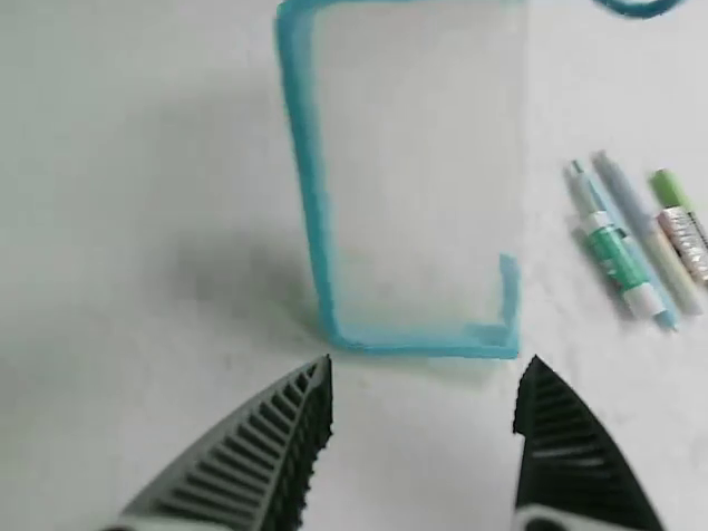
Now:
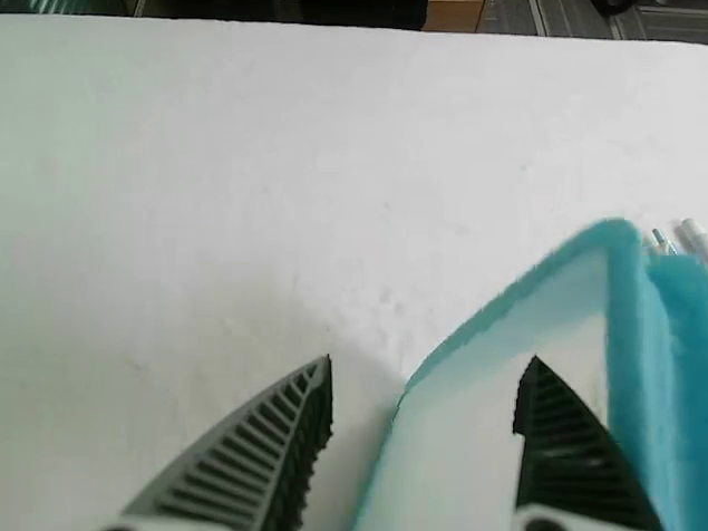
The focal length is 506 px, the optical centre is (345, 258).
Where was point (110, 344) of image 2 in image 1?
[99, 281]
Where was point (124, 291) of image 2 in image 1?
[108, 234]
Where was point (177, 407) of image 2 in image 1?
[164, 334]
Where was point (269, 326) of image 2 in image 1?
[243, 260]
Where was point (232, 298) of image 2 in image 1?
[208, 236]
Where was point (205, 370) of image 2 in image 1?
[188, 301]
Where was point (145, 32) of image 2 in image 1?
out of view
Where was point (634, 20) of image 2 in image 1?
out of view
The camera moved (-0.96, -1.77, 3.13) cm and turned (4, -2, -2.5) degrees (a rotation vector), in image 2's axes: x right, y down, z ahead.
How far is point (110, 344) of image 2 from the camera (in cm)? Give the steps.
Match in image 1: (99, 281)
Lens distortion: small
Corrected for the turn = (99, 281) rotated by (-4, 2, 2.5) degrees = (118, 306)
Disparity in y = 306 - 344 = -38 px
Pixels from centre = 306 - 258 = 48 px
Depth = (focal length * move down - pixels from centre * move ahead) / disparity = (506 * (-1.77) - 48 * 3.13) / (-38) = (-895.62 - 150.24) / (-38) = -1045.86 / (-38) = 27.5 cm
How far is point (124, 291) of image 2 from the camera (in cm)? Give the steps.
Match in image 1: (108, 234)
Lens distortion: small
Corrected for the turn = (108, 234) rotated by (-4, 2, 2.5) degrees = (130, 260)
Disparity in y = 260 - 291 = -31 px
Pixels from centre = 260 - 258 = 2 px
Depth = (focal length * move down - pixels from centre * move ahead) / disparity = (506 * (-1.77) - 2 * 3.13) / (-31) = (-895.62 - 6.26) / (-31) = -901.88 / (-31) = 29.1 cm
